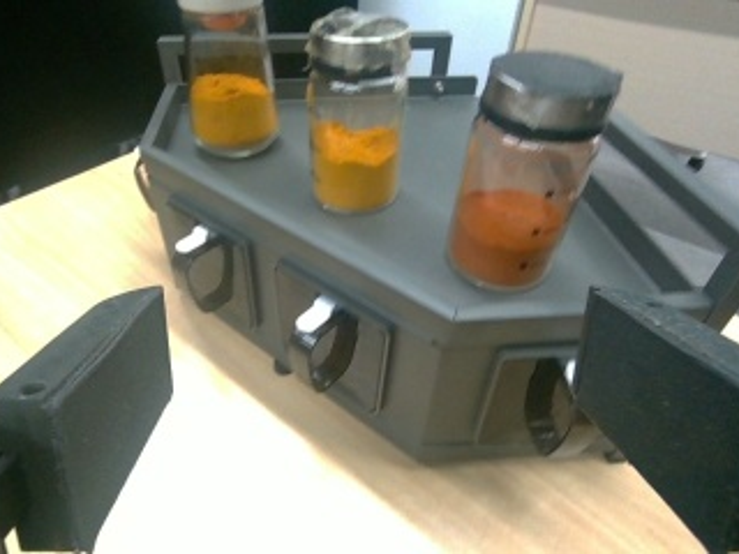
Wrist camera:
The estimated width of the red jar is 5.6 centimeters.
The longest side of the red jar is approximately 11.7 centimeters.
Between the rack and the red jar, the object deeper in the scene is the rack.
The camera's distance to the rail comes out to 20.1 centimeters.
